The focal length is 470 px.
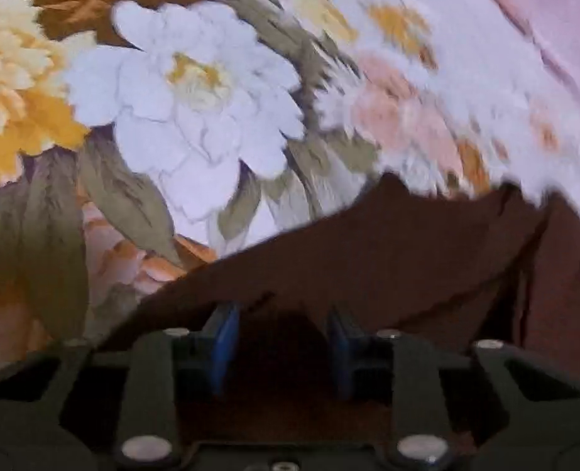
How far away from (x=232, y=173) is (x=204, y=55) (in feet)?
0.25

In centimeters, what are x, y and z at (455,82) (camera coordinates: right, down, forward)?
(15.1, -13.7, 38.9)

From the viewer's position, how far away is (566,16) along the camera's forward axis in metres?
0.68

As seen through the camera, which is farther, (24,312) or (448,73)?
(448,73)

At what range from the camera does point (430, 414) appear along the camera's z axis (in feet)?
0.23

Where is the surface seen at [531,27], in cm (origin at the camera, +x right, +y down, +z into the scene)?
(41.5, -34.8, 66.1)

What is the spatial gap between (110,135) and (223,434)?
0.12 meters

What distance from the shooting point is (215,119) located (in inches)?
8.40

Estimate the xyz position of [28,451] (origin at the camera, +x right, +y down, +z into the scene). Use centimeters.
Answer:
(-3.8, 3.3, 5.6)

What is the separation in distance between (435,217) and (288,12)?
175 millimetres

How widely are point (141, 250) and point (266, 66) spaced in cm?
14.2

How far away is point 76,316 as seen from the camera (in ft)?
0.46

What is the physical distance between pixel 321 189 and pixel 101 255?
0.367ft

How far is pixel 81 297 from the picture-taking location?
0.14m

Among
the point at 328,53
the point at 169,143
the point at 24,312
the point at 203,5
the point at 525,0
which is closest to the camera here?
the point at 24,312

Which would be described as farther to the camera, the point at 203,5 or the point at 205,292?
the point at 203,5

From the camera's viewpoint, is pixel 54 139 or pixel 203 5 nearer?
pixel 54 139

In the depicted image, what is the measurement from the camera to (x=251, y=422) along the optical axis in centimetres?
14.7

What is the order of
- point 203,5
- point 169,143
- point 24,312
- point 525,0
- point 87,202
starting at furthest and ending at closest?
point 525,0 > point 203,5 > point 169,143 > point 87,202 > point 24,312

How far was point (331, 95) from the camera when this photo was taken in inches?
10.69

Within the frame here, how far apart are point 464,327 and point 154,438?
184 millimetres

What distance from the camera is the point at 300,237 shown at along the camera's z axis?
196mm

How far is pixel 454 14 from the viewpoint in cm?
50.1
